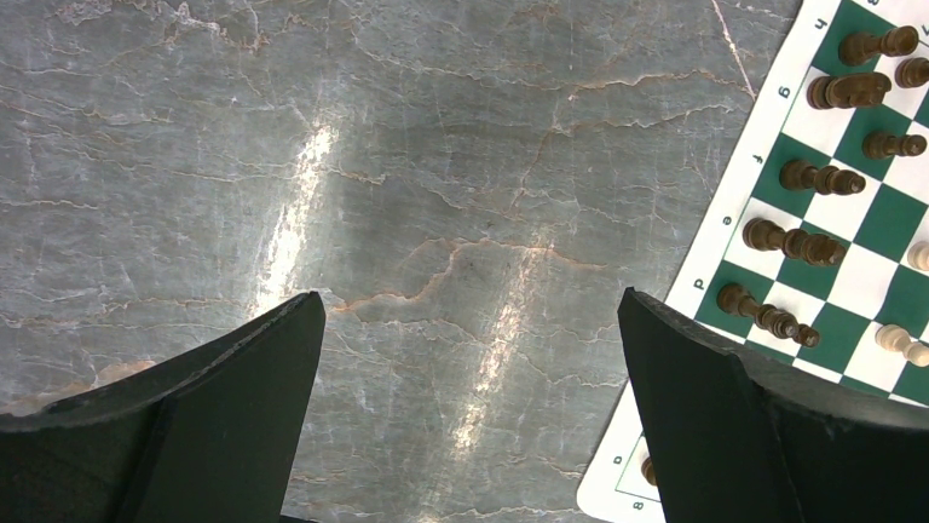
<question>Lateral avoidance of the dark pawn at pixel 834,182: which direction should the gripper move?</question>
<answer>Left</answer>
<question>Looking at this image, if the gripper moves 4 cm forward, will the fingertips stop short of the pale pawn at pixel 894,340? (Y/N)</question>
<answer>Y</answer>
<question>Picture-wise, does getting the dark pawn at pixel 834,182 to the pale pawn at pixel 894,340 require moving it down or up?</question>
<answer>Down</answer>
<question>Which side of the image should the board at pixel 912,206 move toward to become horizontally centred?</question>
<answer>Left</answer>
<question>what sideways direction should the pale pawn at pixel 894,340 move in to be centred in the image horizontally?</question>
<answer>Left</answer>
